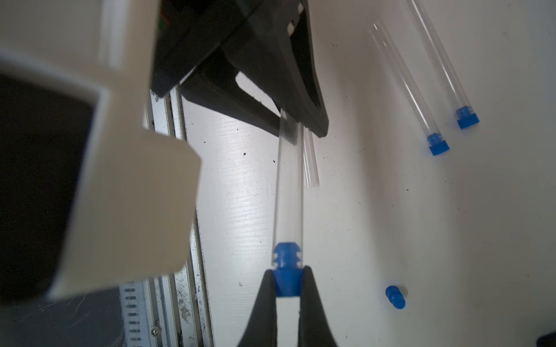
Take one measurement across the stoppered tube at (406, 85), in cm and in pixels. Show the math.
Physical size ≈ 15.9 cm
Opposite edges: (374, 22), (441, 153)
Size in pixels = sqrt((441 - 374)^2 + (153 - 22)^2) = 147 px
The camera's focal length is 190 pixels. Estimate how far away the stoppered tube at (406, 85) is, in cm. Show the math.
Depth = focal length * physical size / size in pixels = 190 * 15.9 / 147 = 20.6 cm
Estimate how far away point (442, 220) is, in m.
0.224
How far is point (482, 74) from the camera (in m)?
0.215
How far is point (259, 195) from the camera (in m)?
0.250
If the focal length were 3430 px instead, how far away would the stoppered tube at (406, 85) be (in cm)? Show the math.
Depth = focal length * physical size / size in pixels = 3430 * 15.9 / 147 = 371.0 cm
